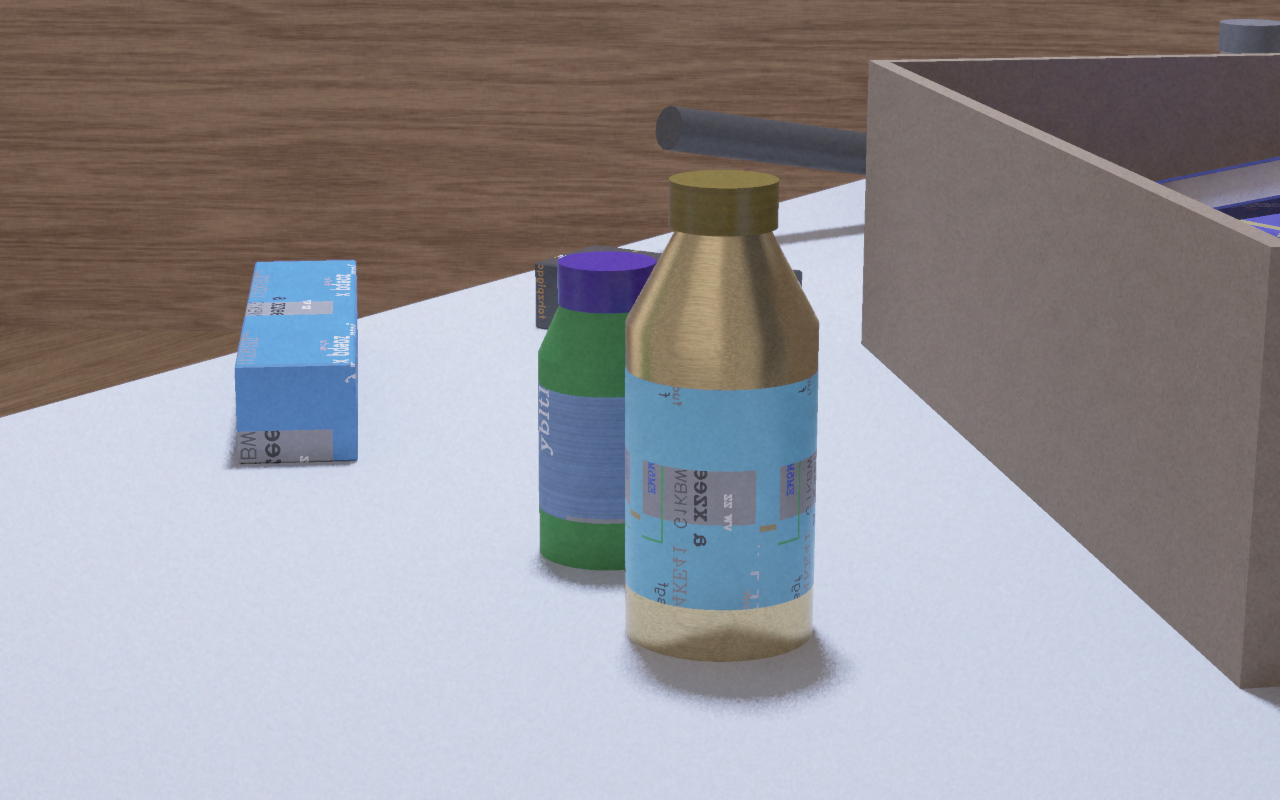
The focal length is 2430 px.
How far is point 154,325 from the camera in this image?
15.269ft

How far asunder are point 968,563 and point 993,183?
0.157 metres

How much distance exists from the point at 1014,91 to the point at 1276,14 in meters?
3.595

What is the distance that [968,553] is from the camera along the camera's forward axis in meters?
0.758

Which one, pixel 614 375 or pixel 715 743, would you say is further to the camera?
pixel 614 375

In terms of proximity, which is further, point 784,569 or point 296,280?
point 296,280

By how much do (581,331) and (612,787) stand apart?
0.183 metres

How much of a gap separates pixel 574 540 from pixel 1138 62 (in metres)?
0.398

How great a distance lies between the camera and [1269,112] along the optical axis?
1026 mm

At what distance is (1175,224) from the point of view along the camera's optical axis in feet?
2.230

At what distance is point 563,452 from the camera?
736 millimetres

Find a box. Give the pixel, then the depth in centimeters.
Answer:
(299, 364), 84.4 centimeters

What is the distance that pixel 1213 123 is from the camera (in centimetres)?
102.3

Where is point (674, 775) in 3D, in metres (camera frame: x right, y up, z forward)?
(0.008, -0.092, 0.592)

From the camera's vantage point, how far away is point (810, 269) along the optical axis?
1180 millimetres

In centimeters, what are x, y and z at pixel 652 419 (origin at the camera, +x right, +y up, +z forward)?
(0.3, -0.5, 65.7)

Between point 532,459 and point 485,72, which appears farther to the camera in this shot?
point 485,72

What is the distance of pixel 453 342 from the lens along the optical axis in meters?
1.030
